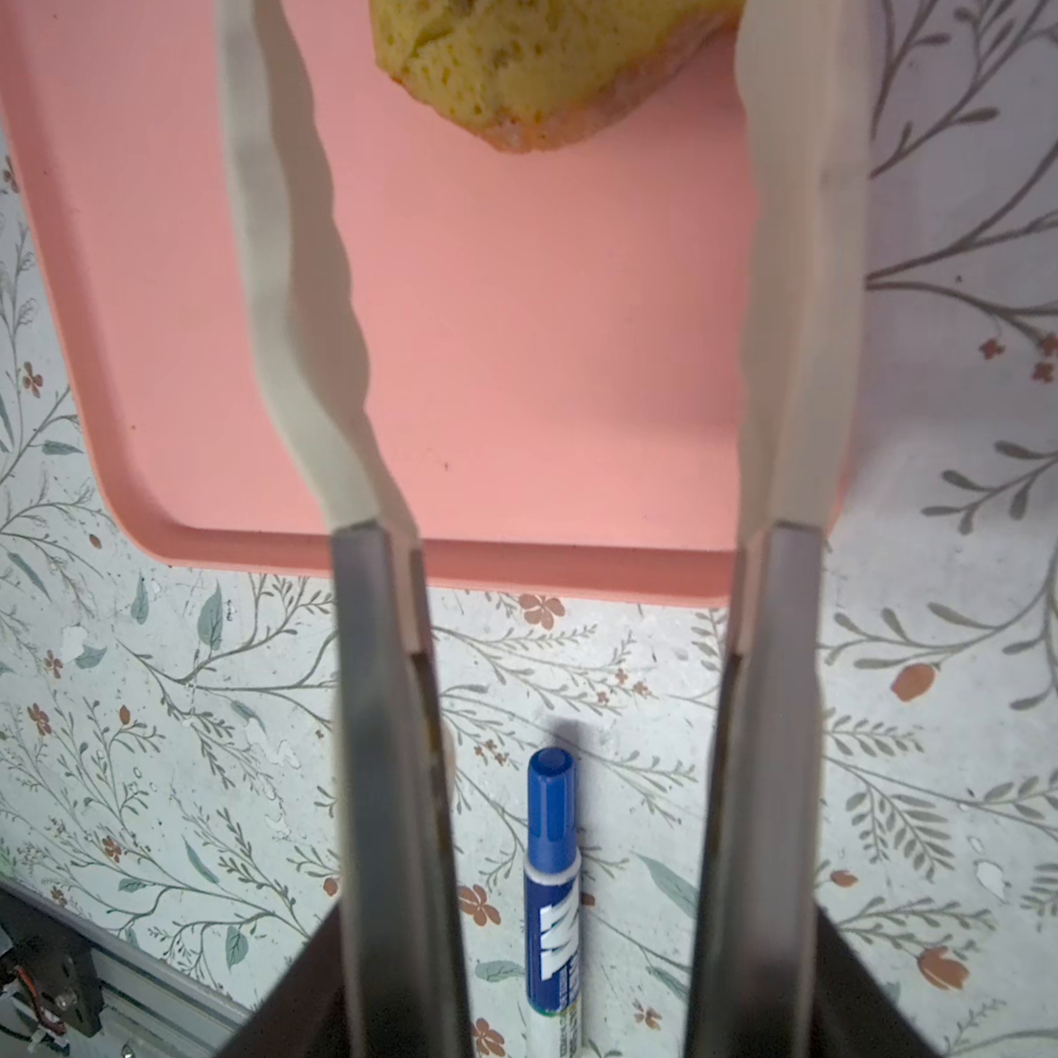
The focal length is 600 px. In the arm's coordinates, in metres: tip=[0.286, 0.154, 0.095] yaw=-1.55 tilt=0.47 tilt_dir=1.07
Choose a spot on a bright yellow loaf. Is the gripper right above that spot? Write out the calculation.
Bright yellow loaf: at (533, 65)
Spot straight below the gripper: (691, 636)
Offset right in the image ≈ -0.031 m
Offset up in the image ≈ 0.126 m
Image right, in the arm's axes = (cos(yaw), sin(yaw)) = (cos(-1.55), sin(-1.55)) = (0.021, -1.000)
Image up, in the arm's axes = (-sin(yaw), cos(yaw)) = (1.000, 0.021)
Move = offset right × image right + offset up × image up = -0.031 × (0.021, -1.000) + 0.126 × (1.000, 0.021) = (0.125, 0.034) m
New position = tip + move = (0.286, 0.154) + (0.125, 0.034) = (0.411, 0.188) m
Distance to move = √(0.125² + 0.034²) = 0.130 m
Lined up (within 0.02 m)? 0.130 ≥ 0.02, so no
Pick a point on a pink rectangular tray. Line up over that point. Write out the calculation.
Pink rectangular tray: at (545, 274)
Spot straight below the gripper: (691, 636)
Offset right in the image ≈ -0.042 m
Offset up in the image ≈ 0.091 m
Image right, in the arm's axes = (cos(yaw), sin(yaw)) = (cos(-1.55), sin(-1.55)) = (0.021, -1.000)
Image up, in the arm's axes = (-sin(yaw), cos(yaw)) = (1.000, 0.021)
Move = offset right × image right + offset up × image up = -0.042 × (0.021, -1.000) + 0.091 × (1.000, 0.021) = (0.090, 0.044) m
New position = tip + move = (0.286, 0.154) + (0.090, 0.044) = (0.376, 0.198) m
Distance to move = √(0.090² + 0.044²) = 0.100 m
Lined up before the move (within 0.02 m)? 0.100 ≥ 0.02, so no
